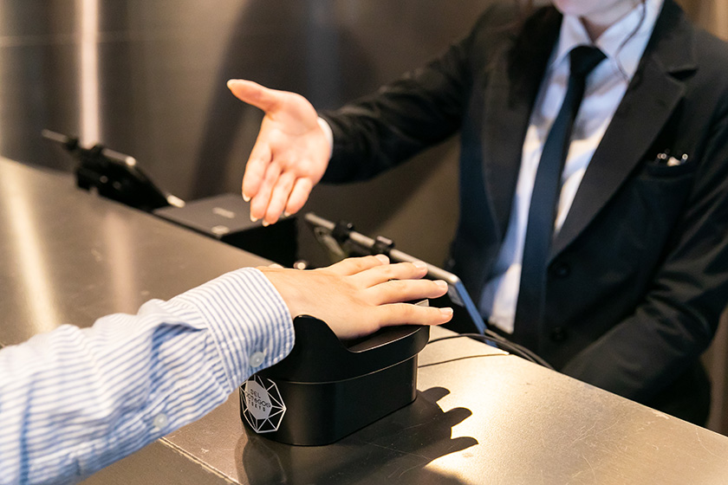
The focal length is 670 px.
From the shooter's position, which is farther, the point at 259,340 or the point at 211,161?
the point at 211,161

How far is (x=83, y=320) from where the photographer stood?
0.96 metres

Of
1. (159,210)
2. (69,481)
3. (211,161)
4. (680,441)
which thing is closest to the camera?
(69,481)

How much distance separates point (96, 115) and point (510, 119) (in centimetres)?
125

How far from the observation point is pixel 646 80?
138 cm

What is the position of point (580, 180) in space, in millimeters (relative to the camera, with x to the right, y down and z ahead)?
(456, -131, 1419)

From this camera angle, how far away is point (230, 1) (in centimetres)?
216

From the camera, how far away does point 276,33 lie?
227 centimetres

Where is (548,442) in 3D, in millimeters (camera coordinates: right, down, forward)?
(198, 215, 724)

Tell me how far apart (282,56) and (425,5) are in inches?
20.1

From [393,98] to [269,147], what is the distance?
60 centimetres

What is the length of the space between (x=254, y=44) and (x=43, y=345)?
5.88 feet

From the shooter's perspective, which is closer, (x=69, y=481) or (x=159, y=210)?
(x=69, y=481)

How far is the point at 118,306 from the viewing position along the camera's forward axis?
1011 millimetres

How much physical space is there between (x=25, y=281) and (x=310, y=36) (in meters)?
1.49

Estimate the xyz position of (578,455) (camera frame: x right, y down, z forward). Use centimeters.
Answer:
(22, 22, 70)

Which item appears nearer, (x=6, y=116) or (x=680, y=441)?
(x=680, y=441)

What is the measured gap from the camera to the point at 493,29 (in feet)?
5.47

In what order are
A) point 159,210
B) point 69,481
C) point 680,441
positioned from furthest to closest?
point 159,210 > point 680,441 > point 69,481

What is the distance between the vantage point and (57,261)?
1.16 metres

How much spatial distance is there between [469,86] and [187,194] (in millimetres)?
1083

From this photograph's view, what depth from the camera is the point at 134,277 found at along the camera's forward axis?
1.11 meters

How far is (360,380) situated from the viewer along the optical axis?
0.71 metres
